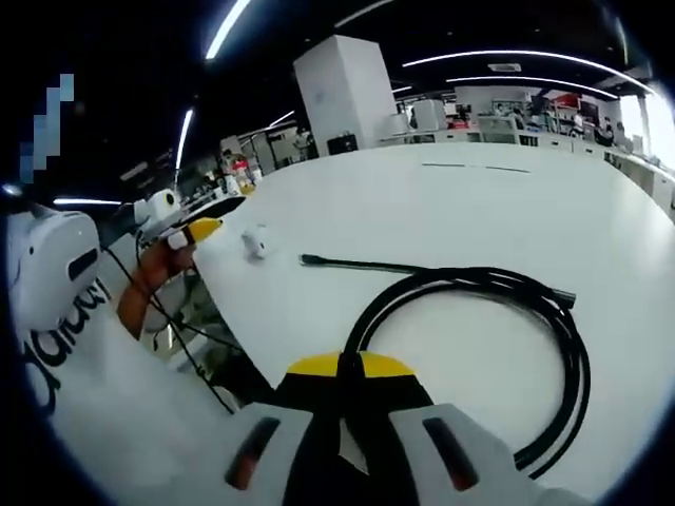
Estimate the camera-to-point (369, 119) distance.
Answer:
about 2761 mm
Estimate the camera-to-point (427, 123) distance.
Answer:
about 2145 mm
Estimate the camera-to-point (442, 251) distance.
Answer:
about 203 mm
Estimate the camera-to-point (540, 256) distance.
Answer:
about 151 mm
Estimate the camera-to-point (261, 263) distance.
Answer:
about 287 mm
